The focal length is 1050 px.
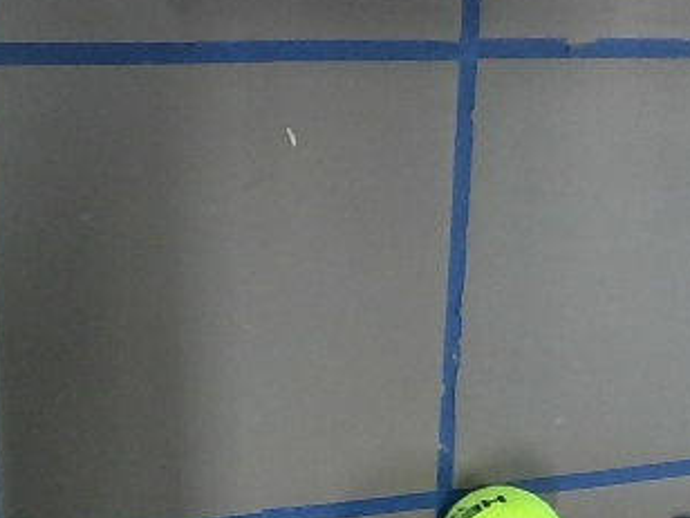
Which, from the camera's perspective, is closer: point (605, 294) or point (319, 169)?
point (319, 169)

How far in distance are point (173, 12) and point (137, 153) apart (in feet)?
0.216

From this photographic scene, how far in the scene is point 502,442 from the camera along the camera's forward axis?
0.577 metres

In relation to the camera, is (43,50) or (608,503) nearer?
(43,50)

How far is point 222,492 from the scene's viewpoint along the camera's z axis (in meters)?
0.528

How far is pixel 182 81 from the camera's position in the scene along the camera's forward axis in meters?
0.481

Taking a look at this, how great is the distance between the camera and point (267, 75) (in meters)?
0.493

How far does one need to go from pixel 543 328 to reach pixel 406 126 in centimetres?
13.7

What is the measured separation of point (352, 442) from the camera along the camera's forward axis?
0.547m

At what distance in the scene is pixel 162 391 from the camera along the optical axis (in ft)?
1.663

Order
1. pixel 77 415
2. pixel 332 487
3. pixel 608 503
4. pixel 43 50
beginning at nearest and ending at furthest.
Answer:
pixel 43 50
pixel 77 415
pixel 332 487
pixel 608 503

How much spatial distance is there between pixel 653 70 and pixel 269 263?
8.89 inches

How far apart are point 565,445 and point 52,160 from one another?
31.9cm

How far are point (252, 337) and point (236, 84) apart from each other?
4.86 inches

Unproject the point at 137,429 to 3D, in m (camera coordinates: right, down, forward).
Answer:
(-0.102, 0.084, 0.507)

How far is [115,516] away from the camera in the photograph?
0.512 meters

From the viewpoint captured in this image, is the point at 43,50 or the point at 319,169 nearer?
the point at 43,50

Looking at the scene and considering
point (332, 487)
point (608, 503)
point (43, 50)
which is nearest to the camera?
point (43, 50)

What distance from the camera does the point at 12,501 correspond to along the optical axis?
49.3 centimetres

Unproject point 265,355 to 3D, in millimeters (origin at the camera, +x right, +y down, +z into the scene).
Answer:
(-40, 48, 521)

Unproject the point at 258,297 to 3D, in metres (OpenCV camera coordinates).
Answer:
(-0.043, 0.019, 0.514)

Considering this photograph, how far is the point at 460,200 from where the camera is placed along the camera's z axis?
539 mm
